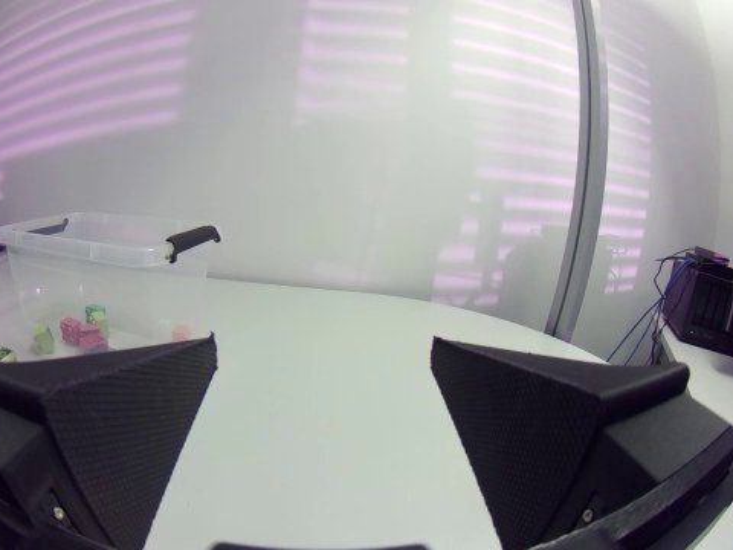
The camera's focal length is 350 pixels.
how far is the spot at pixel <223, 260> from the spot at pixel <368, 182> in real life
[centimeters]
roughly 38.7 centimeters
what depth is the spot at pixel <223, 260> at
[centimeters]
roughly 77.2 centimeters
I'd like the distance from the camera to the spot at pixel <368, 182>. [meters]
roughly 0.774 meters
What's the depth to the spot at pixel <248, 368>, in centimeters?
roughly 42.8 centimeters
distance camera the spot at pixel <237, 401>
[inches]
roughly 14.1 inches
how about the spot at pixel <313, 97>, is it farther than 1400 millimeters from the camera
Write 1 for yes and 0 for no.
0
